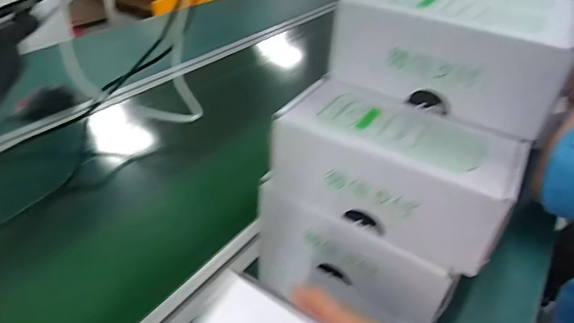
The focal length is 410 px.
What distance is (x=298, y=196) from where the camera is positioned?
0.367m

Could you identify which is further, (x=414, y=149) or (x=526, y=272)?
(x=526, y=272)

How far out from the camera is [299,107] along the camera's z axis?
337mm

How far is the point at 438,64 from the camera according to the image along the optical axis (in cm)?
33.1

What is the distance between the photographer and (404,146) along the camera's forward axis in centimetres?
30.9

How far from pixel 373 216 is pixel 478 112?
0.398 feet

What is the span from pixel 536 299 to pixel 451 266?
28.5cm

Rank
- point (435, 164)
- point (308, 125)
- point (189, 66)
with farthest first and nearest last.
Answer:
point (189, 66), point (308, 125), point (435, 164)

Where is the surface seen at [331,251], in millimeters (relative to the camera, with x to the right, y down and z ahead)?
(40, 82, 375)

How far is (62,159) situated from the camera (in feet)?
1.999

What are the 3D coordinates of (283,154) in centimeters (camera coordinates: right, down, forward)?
(-0.3, -0.6, 35.3)

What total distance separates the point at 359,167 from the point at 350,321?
11.8 centimetres

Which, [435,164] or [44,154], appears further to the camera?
[44,154]

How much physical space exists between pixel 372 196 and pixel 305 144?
0.221 feet

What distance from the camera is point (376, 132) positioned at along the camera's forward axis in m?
0.323

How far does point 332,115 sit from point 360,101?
36mm

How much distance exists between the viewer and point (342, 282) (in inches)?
15.39

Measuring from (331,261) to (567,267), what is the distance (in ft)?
2.273

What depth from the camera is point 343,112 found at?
345mm

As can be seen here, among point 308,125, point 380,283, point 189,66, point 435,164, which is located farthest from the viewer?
point 189,66

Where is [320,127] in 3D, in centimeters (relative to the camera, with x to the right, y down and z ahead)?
(2.7, -2.7, 32.9)

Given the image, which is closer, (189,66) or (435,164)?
(435,164)

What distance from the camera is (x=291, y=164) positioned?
1.160 feet
